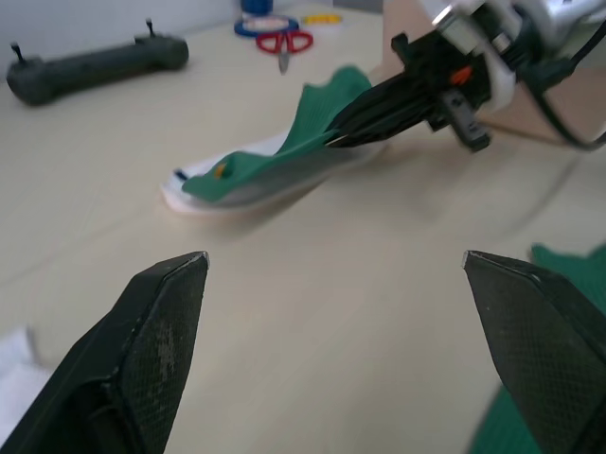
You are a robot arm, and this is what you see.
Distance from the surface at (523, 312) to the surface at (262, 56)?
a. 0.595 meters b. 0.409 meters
a.
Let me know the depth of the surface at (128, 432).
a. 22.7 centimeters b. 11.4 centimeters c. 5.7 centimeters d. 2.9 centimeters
c.
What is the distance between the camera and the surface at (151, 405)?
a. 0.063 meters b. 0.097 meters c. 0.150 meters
a.
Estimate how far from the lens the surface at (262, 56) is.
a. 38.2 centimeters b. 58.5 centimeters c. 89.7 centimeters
b.
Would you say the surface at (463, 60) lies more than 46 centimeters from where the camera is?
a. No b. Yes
a.
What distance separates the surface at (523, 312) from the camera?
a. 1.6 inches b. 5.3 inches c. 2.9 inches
c.
